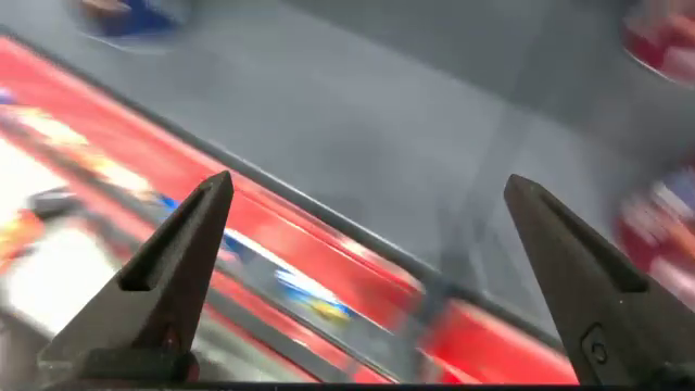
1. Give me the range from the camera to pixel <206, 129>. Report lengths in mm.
207 millimetres
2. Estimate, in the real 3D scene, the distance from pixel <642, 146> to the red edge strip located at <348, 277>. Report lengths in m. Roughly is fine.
0.21 metres
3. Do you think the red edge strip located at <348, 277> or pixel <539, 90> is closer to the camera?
The red edge strip located at <348, 277>
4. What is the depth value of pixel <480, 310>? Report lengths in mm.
172 millimetres
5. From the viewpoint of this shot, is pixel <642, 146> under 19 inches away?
Yes
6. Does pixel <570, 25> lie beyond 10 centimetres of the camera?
Yes
